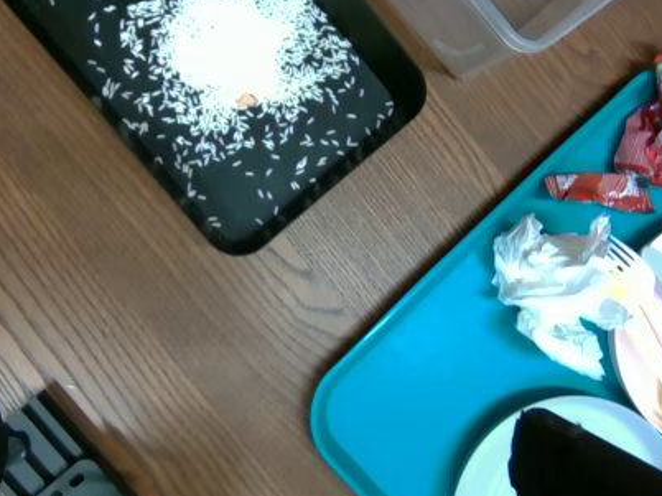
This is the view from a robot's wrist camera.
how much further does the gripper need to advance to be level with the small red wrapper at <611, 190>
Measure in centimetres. about 29.8 centimetres
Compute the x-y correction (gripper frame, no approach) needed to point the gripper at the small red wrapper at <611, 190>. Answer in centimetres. right by 26.0 centimetres, then down by 6.8 centimetres
